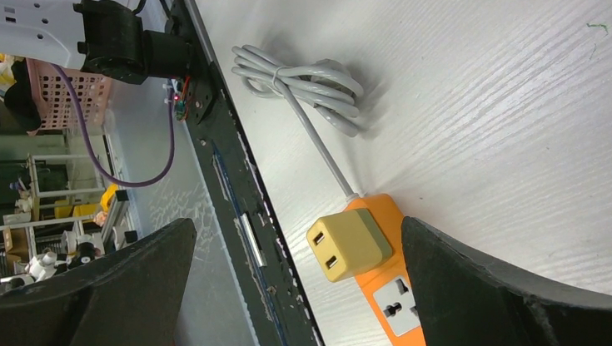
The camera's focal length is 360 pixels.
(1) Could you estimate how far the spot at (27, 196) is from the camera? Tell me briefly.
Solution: It's roughly 414.3 centimeters from the lens.
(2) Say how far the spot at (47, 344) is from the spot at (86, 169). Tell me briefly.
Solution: Looks like 539.0 centimeters.
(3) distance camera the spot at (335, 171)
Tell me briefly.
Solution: Roughly 30.1 centimeters.
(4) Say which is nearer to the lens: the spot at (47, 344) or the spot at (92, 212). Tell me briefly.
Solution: It looks like the spot at (47, 344) is nearer.
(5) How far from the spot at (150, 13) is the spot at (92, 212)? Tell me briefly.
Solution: Somewhere around 411.9 centimeters.
